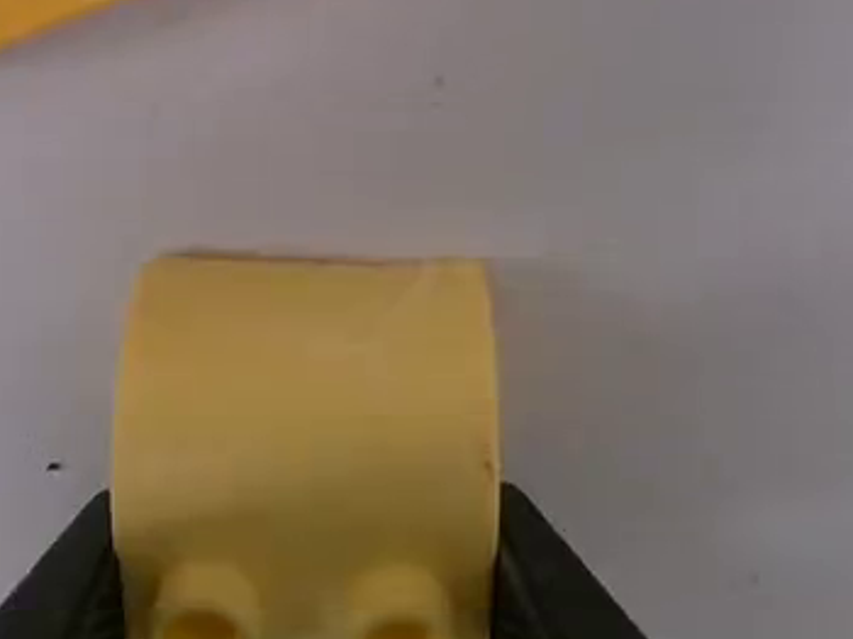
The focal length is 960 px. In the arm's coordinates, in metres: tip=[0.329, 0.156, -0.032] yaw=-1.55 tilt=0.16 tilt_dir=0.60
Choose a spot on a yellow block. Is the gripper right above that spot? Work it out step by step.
Yellow block: pixel (305, 418)
Going straight down, the gripper lands at: (319, 542)
Gap right in the picture ≈ 0.000 m
Gap up in the picture ≈ 0.021 m
Picture right, in the arm's axes = (cos(yaw), sin(yaw)) = (cos(-1.55), sin(-1.55)) = (0.021, -1.000)
Picture up, in the arm's axes = (-sin(yaw), cos(yaw)) = (1.000, 0.021)
Move = gap right × picture right + gap up × picture up = 0.000 × (0.021, -1.000) + 0.021 × (1.000, 0.021) = (0.021, 0.000) m
New position = tip + move = (0.329, 0.156) + (0.021, 0.000) = (0.350, 0.156) m
Length of the move = √(0.021² + 0.000²) = 0.021 m
Lined up (within 0.02 m)? 0.021 ≥ 0.02, so no
